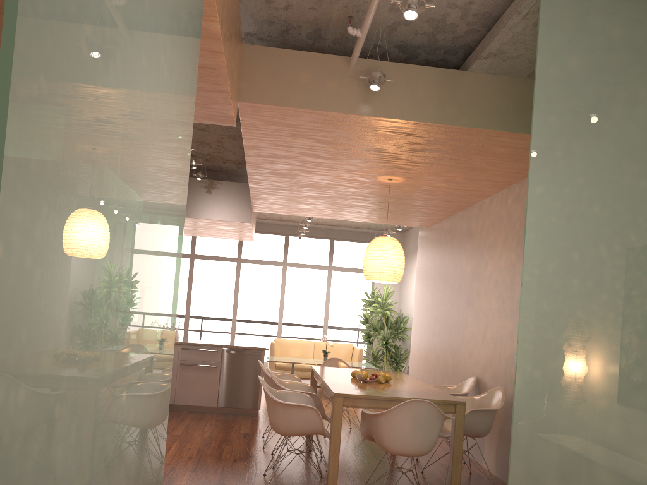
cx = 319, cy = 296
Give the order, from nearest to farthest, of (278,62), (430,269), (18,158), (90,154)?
(18,158) → (90,154) → (278,62) → (430,269)

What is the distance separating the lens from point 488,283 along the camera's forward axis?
5811 mm

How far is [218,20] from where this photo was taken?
2404 mm

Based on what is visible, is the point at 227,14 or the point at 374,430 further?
the point at 374,430

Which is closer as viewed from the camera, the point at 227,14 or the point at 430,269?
the point at 227,14

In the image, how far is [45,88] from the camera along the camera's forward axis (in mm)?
705

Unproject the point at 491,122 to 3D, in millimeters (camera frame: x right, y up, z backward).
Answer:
(1220, 1234, -3956)

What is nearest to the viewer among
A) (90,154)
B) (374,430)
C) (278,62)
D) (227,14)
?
(90,154)

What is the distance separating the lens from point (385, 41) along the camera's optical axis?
4029 millimetres

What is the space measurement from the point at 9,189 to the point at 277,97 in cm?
342

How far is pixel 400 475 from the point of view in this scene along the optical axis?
504cm

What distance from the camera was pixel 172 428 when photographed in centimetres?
620

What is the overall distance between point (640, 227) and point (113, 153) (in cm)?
281

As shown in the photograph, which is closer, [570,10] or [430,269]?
[570,10]

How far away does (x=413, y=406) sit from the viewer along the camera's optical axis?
12.8ft

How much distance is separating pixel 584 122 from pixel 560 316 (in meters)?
1.02

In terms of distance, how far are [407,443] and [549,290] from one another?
1.63m

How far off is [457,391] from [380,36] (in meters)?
3.79

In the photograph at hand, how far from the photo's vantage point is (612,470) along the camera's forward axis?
2878 millimetres

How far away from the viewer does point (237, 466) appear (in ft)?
16.1

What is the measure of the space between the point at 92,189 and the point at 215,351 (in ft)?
21.0

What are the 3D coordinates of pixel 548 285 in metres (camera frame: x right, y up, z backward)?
(1.18, 0.06, -2.87)

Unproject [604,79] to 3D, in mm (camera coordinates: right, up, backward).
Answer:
(1499, 1141, -2925)
